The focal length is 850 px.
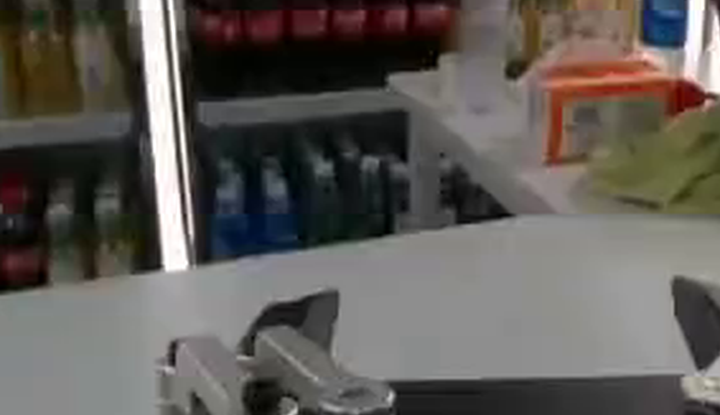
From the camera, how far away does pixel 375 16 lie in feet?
4.613

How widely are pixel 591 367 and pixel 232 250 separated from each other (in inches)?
39.03

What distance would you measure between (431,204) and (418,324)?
0.751m

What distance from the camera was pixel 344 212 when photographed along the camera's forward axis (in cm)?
149.5

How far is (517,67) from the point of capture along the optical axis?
1.466m

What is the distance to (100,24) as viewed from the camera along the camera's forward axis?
131.8 cm

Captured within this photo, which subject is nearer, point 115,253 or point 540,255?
point 540,255

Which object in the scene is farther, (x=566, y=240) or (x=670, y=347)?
(x=566, y=240)

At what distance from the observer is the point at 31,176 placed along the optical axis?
1455 millimetres

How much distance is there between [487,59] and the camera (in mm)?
1061

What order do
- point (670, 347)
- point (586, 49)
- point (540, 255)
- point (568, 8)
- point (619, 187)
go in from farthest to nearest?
point (568, 8), point (586, 49), point (619, 187), point (540, 255), point (670, 347)

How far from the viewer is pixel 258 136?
161.9 cm

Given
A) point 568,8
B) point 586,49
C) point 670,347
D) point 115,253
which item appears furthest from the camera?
point 115,253

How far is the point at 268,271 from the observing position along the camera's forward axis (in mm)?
662

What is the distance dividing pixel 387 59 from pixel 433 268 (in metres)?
0.847

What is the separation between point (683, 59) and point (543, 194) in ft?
1.150

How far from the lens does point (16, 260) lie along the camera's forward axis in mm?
1380

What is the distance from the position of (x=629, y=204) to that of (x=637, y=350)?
0.260 meters

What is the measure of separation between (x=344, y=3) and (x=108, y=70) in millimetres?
379

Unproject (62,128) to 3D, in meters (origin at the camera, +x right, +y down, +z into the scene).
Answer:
(-0.434, -0.120, 1.322)

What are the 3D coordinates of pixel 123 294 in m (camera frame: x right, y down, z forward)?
(-0.163, 0.059, 0.636)

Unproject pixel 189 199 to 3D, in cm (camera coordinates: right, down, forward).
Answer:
(-25.2, -1.5, 133.7)
